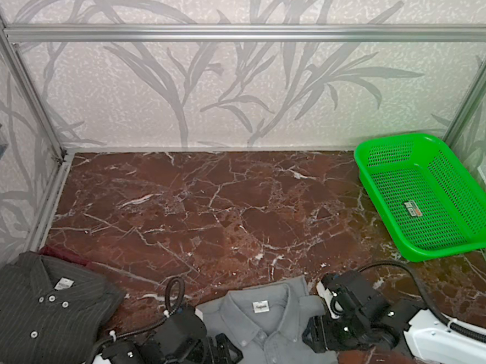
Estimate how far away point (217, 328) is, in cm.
85.9
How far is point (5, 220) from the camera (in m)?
1.016
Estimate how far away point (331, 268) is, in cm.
99.2
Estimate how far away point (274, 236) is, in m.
1.060
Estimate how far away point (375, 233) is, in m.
1.063
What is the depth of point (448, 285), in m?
0.966
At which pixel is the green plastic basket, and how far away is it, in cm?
(425, 203), 111.5 cm
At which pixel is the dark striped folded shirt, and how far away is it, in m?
(41, 300), 0.872 m
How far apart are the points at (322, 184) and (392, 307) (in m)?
0.556
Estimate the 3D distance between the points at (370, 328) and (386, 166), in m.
0.645
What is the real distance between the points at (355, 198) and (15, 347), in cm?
89.1
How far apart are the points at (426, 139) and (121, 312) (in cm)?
93.7
